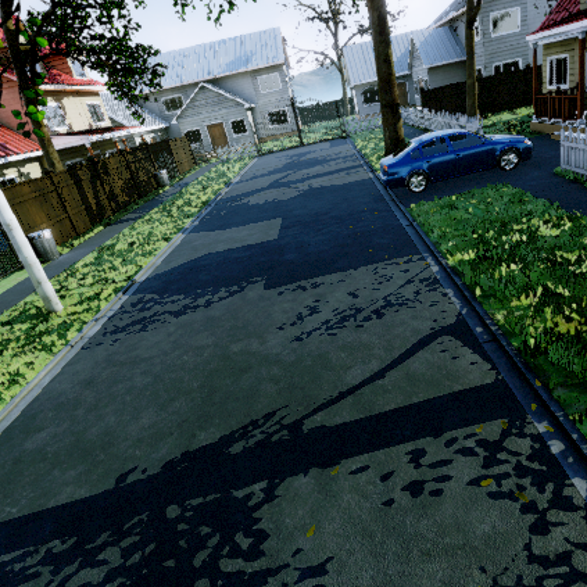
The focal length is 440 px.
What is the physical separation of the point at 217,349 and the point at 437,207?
6.77 m

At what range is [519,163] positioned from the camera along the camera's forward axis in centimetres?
1306

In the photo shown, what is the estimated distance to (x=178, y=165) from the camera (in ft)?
101

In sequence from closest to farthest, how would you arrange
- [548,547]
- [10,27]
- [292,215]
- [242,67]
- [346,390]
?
[548,547] < [346,390] < [292,215] < [10,27] < [242,67]

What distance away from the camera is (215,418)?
5497mm

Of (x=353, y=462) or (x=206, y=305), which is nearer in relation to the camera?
(x=353, y=462)

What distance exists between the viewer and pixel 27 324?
405 inches

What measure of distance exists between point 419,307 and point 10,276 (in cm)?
1314

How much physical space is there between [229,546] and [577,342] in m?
4.27

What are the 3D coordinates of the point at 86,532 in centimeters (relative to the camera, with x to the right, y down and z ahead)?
(-190, 224, 443)

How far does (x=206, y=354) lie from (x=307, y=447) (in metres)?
2.93

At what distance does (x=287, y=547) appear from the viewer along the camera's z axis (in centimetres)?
365

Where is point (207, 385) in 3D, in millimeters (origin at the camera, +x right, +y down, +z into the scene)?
(-1131, 1245, 6240)

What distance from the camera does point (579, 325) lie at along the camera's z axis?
515 cm

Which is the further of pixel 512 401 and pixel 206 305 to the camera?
pixel 206 305

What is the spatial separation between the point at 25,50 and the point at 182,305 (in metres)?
16.3

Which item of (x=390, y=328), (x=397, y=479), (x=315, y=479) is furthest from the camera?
(x=390, y=328)

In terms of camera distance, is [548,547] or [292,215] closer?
[548,547]

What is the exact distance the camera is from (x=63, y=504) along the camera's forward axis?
488 cm

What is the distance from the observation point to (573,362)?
15.2ft

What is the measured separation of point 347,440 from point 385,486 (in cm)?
72

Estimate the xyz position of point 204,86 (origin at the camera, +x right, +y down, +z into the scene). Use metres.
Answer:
(-7.25, -17.53, 38.69)

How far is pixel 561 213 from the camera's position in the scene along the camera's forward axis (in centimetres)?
837
